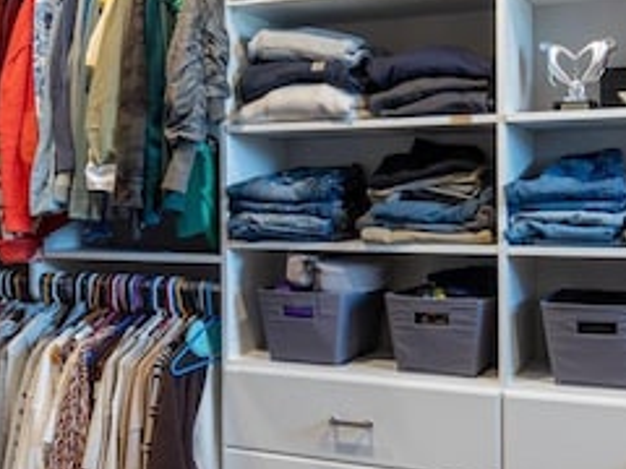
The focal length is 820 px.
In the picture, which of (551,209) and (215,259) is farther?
(215,259)

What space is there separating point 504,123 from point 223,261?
82 centimetres

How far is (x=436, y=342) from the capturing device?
1972mm

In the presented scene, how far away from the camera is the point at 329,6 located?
2182 mm

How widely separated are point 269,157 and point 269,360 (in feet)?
1.91

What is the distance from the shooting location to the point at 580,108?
1861mm

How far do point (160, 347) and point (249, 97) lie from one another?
687 millimetres

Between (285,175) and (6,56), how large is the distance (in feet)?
2.76

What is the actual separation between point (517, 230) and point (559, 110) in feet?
0.97

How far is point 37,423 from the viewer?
2178 millimetres

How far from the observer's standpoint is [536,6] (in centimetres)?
214

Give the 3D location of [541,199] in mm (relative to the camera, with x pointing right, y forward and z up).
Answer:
(524, 1849, 82)

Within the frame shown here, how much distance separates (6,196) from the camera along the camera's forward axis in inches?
86.9

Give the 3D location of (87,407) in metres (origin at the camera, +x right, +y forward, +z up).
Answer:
(-0.58, 2.16, -0.44)

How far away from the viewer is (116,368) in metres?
2.12

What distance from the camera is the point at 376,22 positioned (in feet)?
7.67

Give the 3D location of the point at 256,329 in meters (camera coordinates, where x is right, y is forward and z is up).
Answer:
(-0.15, 2.30, -0.26)

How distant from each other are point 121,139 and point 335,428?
0.90 metres

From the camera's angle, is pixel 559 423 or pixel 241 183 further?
pixel 241 183

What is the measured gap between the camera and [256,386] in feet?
7.00
